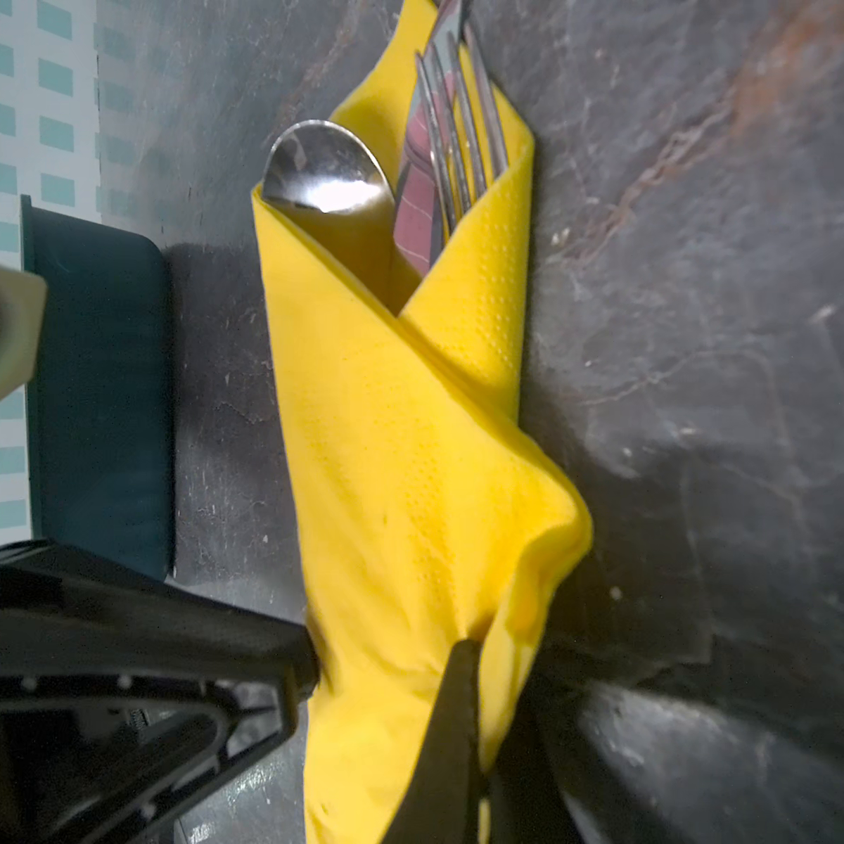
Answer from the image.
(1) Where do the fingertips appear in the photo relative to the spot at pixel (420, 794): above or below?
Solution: above
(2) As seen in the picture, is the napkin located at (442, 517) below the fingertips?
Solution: no
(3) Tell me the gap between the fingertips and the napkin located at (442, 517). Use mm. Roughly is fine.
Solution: 31 mm
